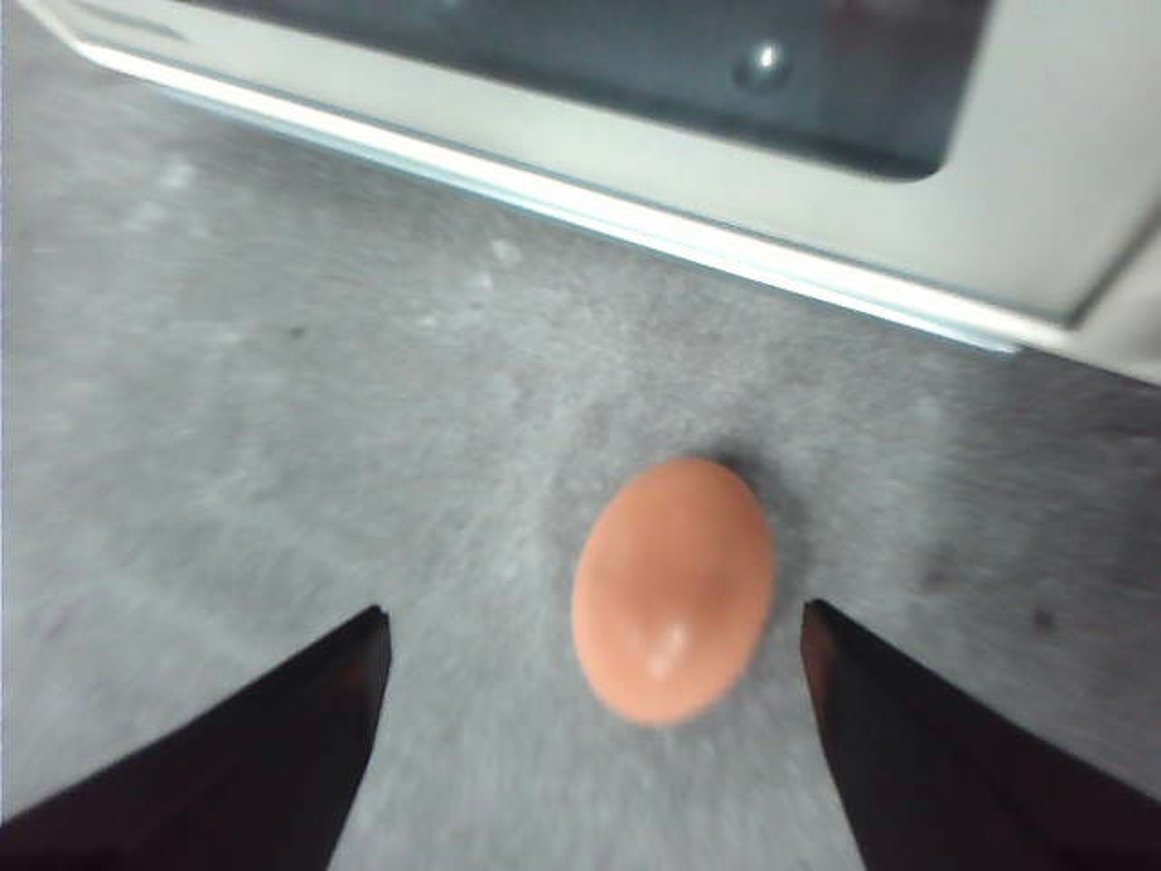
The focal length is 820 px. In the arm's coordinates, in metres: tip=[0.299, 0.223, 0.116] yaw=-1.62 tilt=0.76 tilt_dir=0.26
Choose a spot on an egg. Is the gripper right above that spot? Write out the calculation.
Egg: pixel (672, 588)
Going straight down, the gripper lands at: (664, 657)
Offset right in the image ~ 0.002 m
Offset up in the image ~ 0.013 m
Image right, in the arm's axes = (cos(yaw), sin(yaw)) = (cos(-1.62), sin(-1.62)) = (-0.049, -0.999)
Image up, in the arm's axes = (-sin(yaw), cos(yaw)) = (0.999, -0.049)
Move = offset right * image right + offset up * image up = 0.002 * (-0.049, -0.999) + 0.013 * (0.999, -0.049) = (0.013, -0.003) m
Target = tip + move = (0.299, 0.223) + (0.013, -0.003) = (0.312, 0.220) m
Distance to move = sqrt(0.013**2 + (-0.003)**2) = 0.013 m
Lined up (within 0.02 m)? 0.013 < 0.02, so yes
